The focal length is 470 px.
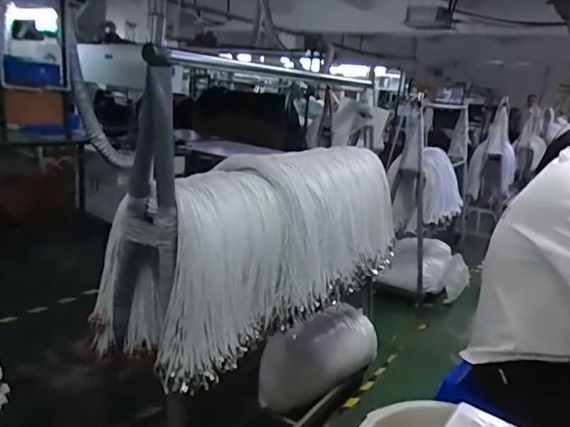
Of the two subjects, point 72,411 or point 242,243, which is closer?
point 242,243

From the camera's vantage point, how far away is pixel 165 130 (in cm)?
101.1

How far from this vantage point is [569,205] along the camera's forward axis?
3.012ft

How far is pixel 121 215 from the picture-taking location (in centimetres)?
110.8

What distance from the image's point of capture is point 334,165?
148.5 cm

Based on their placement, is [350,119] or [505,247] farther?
[350,119]

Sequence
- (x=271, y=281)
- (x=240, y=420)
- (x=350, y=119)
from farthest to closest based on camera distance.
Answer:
(x=350, y=119) > (x=240, y=420) > (x=271, y=281)

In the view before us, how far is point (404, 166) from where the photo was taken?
8.132ft

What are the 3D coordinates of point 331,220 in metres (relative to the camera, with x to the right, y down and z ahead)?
(0.131, 0.021, 1.340)

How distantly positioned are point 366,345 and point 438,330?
2.452 feet

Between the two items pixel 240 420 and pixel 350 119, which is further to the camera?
pixel 350 119

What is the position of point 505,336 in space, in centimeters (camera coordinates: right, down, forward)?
(50.4, 28.0, 107.8)

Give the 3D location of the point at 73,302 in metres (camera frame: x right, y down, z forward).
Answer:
(-1.070, 0.448, 2.386)

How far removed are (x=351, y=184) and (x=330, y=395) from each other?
32.09 inches

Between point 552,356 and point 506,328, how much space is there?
0.358 feet

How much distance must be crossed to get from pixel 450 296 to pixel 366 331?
105.8 cm

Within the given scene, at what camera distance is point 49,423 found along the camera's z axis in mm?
1551

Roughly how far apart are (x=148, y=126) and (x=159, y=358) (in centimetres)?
51.4

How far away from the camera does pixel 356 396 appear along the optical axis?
6.340 feet

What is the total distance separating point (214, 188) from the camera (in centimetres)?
110.0

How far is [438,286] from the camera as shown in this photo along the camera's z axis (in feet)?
8.712

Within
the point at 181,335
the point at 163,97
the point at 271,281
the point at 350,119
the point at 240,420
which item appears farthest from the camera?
the point at 350,119

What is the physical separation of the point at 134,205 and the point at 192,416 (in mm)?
840
